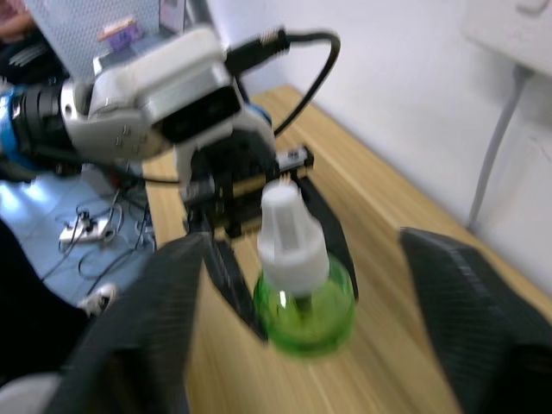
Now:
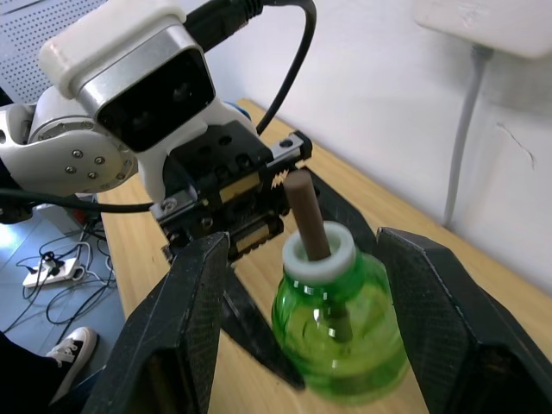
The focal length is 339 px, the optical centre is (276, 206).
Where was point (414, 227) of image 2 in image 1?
[437, 226]
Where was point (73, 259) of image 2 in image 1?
[106, 220]
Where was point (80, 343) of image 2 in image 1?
[107, 299]
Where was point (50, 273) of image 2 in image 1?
[84, 232]
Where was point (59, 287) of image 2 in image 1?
[91, 246]
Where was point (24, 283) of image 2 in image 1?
[60, 237]
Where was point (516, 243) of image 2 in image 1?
[534, 252]
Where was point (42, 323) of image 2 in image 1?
[74, 275]
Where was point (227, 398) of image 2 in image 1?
[249, 357]
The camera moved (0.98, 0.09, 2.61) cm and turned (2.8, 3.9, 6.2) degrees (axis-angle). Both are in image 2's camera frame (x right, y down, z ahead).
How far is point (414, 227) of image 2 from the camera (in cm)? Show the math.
Same point in image 1: (437, 226)
Lens distortion: small
With the camera's turn undone = (437, 226) rotated by (-2.8, -3.9, -6.2) degrees = (412, 226)
Disparity in x = 412 - 414 = -2 px, too small to triangulate
Depth ≈ 31.9 cm
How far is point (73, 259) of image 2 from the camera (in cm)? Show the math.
Same point in image 1: (106, 220)
Lens distortion: small
With the camera's turn undone = (106, 220) rotated by (-2.8, -3.9, -6.2) degrees = (79, 258)
Disparity in x = 79 - 73 = 6 px, too small to triangulate
Depth ≈ 134.8 cm
